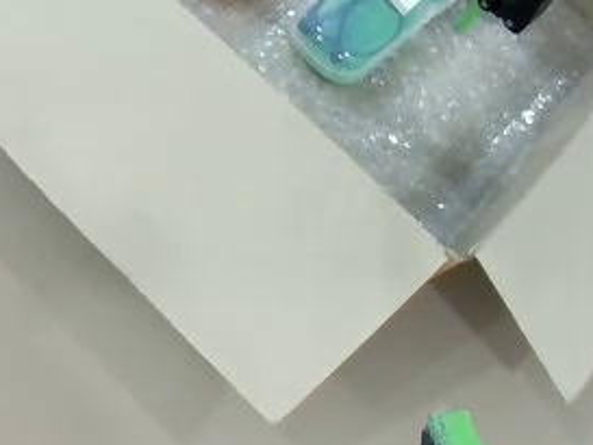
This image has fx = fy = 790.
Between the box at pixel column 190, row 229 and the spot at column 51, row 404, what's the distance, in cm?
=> Estimated: 14.5 centimetres.
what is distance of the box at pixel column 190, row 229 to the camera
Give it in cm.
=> About 40.7 centimetres from the camera.
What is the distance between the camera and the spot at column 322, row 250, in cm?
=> Estimated at 39.9 centimetres.
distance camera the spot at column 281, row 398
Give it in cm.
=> Maybe 40.6 centimetres.
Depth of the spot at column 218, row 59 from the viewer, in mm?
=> The spot at column 218, row 59 sits about 400 millimetres away.
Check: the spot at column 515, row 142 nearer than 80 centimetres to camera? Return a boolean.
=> true
